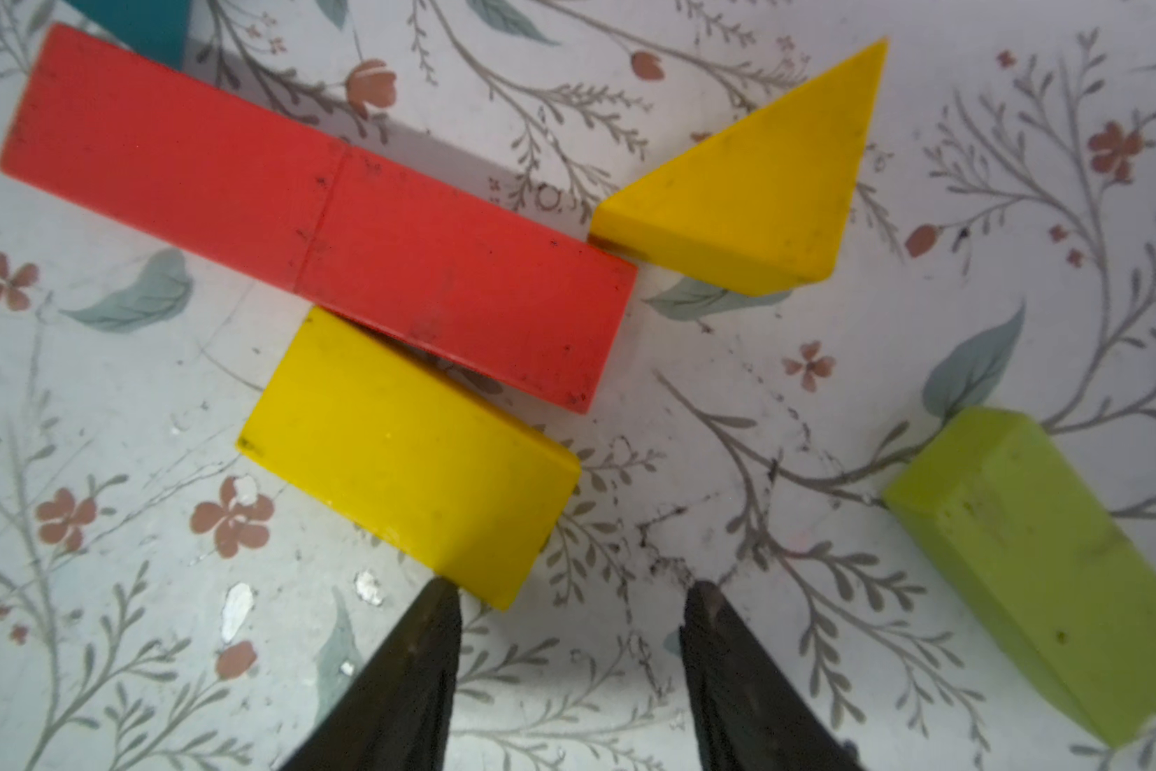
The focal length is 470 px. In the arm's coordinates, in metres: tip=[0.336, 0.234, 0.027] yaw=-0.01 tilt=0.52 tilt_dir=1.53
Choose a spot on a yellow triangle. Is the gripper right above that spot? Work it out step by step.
Yellow triangle: at (755, 200)
Where the gripper would land: (572, 587)
Gap right in the image ≈ 0.029 m
Gap up in the image ≈ 0.072 m
Image right, in the arm's axes = (cos(yaw), sin(yaw)) = (cos(-0.01), sin(-0.01)) = (1.000, -0.010)
Image up, in the arm's axes = (-sin(yaw), cos(yaw)) = (0.010, 1.000)
Move = gap right · image right + gap up · image up = 0.029 · (1.000, -0.010) + 0.072 · (0.010, 1.000) = (0.030, 0.072) m
Goal = tip + move = (0.336, 0.234) + (0.030, 0.072) = (0.366, 0.306) m
Distance to move = √(0.030² + 0.072²) = 0.078 m
Lined up (within 0.02 m)? 0.078 ≥ 0.02, so no
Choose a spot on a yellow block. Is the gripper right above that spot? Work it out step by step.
Yellow block: at (405, 462)
Where the gripper would land: (572, 587)
Gap right in the image ≈ -0.032 m
Gap up in the image ≈ 0.029 m
Image right, in the arm's axes = (cos(yaw), sin(yaw)) = (cos(-0.01), sin(-0.01)) = (1.000, -0.010)
Image up, in the arm's axes = (-sin(yaw), cos(yaw)) = (0.010, 1.000)
Move = gap right · image right + gap up · image up = -0.032 · (1.000, -0.010) + 0.029 · (0.010, 1.000) = (-0.032, 0.029) m
Goal = tip + move = (0.336, 0.234) + (-0.032, 0.029) = (0.304, 0.263) m
Distance to move = √((-0.032)² + 0.029²) = 0.043 m
Lined up (within 0.02 m)? 0.043 ≥ 0.02, so no
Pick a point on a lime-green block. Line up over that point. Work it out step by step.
Lime-green block: at (1046, 571)
Where the gripper would land: (572, 587)
Gap right in the image ≈ 0.095 m
Gap up in the image ≈ 0.008 m
Image right, in the arm's axes = (cos(yaw), sin(yaw)) = (cos(-0.01), sin(-0.01)) = (1.000, -0.010)
Image up, in the arm's axes = (-sin(yaw), cos(yaw)) = (0.010, 1.000)
Move = gap right · image right + gap up · image up = 0.095 · (1.000, -0.010) + 0.008 · (0.010, 1.000) = (0.095, 0.007) m
Goal = tip + move = (0.336, 0.234) + (0.095, 0.007) = (0.431, 0.241) m
Distance to move = √(0.095² + 0.007²) = 0.095 m
Lined up before the move (within 0.02 m)? 0.095 ≥ 0.02, so no
